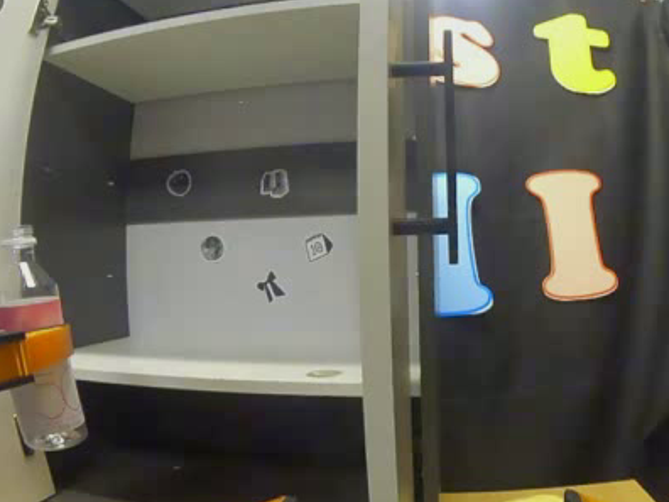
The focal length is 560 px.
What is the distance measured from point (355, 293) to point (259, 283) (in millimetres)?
155

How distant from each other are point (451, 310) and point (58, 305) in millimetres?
711

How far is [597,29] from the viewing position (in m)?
1.13

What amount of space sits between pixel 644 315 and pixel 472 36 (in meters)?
0.81

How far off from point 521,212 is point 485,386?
0.41m

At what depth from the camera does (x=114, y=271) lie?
0.85 meters

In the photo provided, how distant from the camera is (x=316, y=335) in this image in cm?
83.7

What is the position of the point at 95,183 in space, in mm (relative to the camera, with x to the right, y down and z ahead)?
(-382, -122, 795)

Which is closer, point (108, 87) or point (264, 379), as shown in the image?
point (264, 379)

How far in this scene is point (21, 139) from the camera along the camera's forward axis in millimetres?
604

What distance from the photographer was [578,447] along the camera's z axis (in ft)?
3.27

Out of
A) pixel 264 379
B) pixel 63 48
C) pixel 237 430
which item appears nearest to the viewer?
pixel 264 379

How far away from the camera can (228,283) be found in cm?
86.2

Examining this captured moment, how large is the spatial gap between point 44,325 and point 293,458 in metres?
0.50

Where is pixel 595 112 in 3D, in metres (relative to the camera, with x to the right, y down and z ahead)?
(0.575, -0.366, 1.085)

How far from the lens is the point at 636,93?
1.09m

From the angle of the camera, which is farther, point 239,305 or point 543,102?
point 543,102

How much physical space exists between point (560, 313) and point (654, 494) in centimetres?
54.7

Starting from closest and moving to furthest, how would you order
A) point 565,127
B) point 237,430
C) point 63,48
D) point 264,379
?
point 264,379
point 63,48
point 237,430
point 565,127

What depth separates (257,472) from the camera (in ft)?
2.29

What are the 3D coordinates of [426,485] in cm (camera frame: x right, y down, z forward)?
(8.5, 26.7, 49.1)

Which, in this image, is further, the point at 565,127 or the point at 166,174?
the point at 565,127

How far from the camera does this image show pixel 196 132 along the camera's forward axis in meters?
0.87
